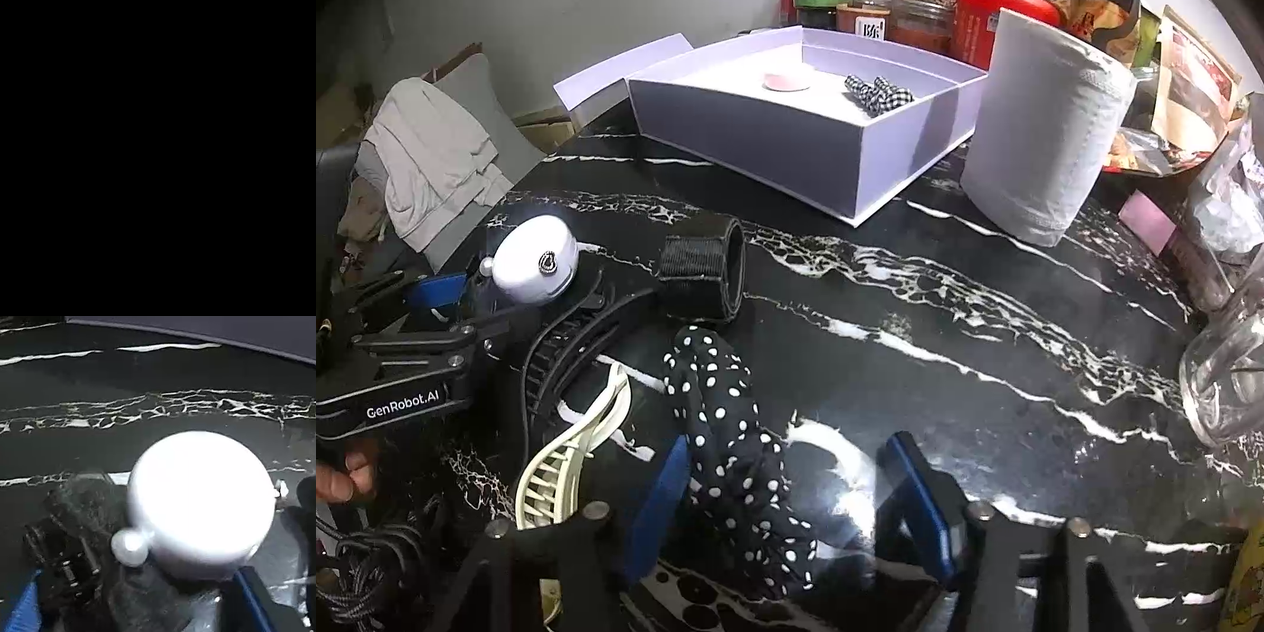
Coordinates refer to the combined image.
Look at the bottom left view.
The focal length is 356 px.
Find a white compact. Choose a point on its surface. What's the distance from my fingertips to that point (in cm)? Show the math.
Where the fingertips would meet: pixel (143, 573), depth ~ 13.1 cm
White compact: pixel (200, 503), depth ~ 11.2 cm
Forward = object depth - fingertip depth = 11.2 - 13.1 = -1.9 cm
Right of the fingertips ~ 1.8 cm
Down from the fingertips ~ -2.8 cm
Total distance = sqrt(forward**2 + right**2 + down**2) = sqrt((-1.9)**2 + 1.8**2 + (-2.8)**2) = 3.8 cm
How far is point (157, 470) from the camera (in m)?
0.118
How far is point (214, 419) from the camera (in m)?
0.174
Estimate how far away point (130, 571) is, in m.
0.110
